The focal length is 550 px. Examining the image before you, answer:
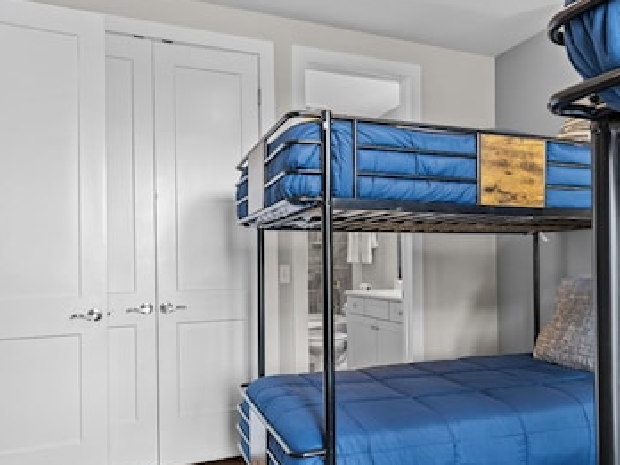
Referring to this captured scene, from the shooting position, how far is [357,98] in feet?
16.5

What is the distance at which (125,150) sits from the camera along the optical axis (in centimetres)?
317

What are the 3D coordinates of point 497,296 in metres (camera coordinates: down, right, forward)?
(0.48, 1.39, 3.97)

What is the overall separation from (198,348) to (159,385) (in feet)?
0.96

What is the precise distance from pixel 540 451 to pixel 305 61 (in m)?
2.61

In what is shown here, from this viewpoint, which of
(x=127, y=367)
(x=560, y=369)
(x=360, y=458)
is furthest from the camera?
(x=127, y=367)

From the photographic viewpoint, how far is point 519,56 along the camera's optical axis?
3.82 m

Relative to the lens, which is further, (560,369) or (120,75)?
(120,75)

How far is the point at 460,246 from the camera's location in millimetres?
3901

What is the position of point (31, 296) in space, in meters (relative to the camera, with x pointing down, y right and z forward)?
(0.31, -1.32, 2.72)

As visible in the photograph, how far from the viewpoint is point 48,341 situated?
273 centimetres

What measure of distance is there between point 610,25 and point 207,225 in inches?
114

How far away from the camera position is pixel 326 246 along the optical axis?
1860mm

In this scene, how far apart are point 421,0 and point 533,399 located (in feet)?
7.59

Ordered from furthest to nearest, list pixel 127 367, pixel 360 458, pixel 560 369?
1. pixel 127 367
2. pixel 560 369
3. pixel 360 458

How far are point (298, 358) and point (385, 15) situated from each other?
2.18 metres

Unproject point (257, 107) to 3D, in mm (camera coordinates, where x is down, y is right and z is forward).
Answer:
(-754, -310, 3429)

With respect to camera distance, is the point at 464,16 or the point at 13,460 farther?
the point at 464,16

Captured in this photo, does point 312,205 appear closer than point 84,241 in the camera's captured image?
Yes

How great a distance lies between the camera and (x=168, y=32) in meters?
3.25

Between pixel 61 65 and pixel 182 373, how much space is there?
173cm

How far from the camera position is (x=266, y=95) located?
343 centimetres

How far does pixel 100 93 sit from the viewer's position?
2.89 m
